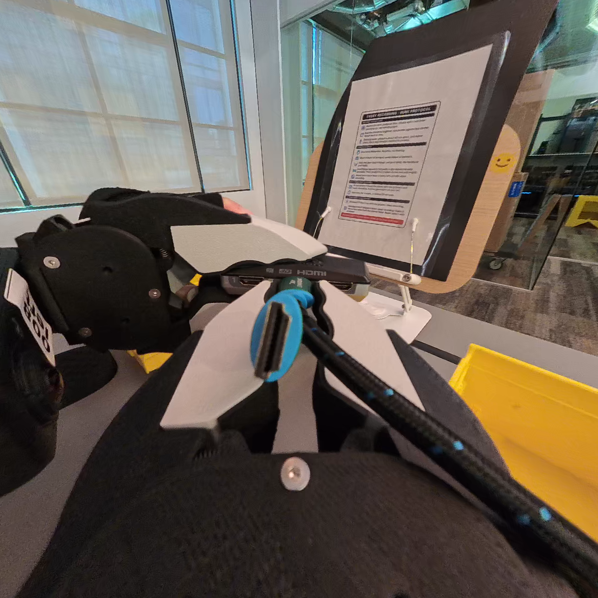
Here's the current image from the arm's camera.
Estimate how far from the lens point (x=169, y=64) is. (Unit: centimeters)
246.2 centimetres
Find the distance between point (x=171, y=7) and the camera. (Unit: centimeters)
235.5 centimetres
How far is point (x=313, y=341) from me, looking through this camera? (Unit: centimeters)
8.0 centimetres
